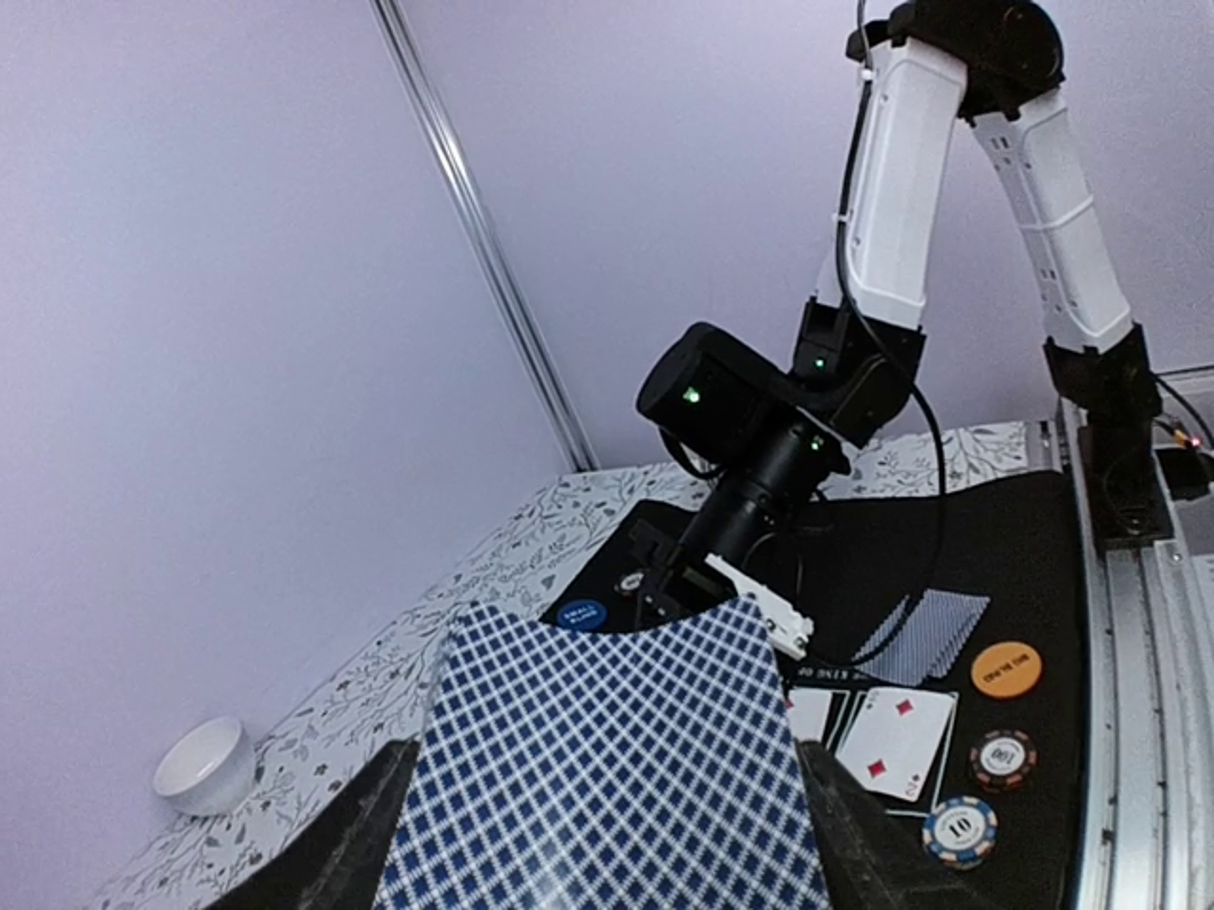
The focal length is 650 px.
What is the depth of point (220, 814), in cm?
49.5
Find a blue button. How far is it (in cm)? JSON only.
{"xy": [588, 615], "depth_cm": 61.4}
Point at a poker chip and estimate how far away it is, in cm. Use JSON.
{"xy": [958, 829], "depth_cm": 25.8}
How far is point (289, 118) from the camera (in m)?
0.714
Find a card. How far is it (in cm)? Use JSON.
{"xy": [892, 744], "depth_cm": 34.4}
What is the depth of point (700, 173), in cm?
74.9
